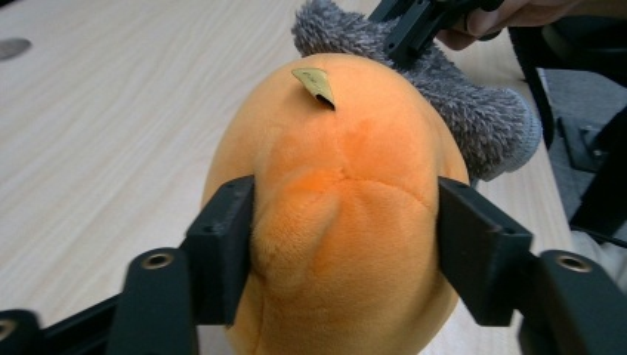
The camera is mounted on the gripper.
Operator: I'm trying to tell which is farther from the camera, the spot at <127, 167> or the small tan tag at <318, 83>.
Robot: the spot at <127, 167>
Operator: Depth estimate for the spot at <416, 147>, please. Roughly is fine.
Robot: 3 inches
Operator: Say the depth of the spot at <303, 303>. Roughly is fine.
Robot: 3 inches
Operator: The small tan tag at <318, 83> from the spot at <494, 321>, distance? Roughly is fine.
Robot: 3 inches
Operator: Range to the spot at <422, 73>? Roughly is fine.
Robot: 7 inches
Operator: The spot at <170, 65> and the spot at <494, 321>: which is further from the camera?
Robot: the spot at <170, 65>
Operator: how far is the spot at <422, 73> from the spot at <127, 167> in real life
Roughly is fine.
Robot: 8 inches
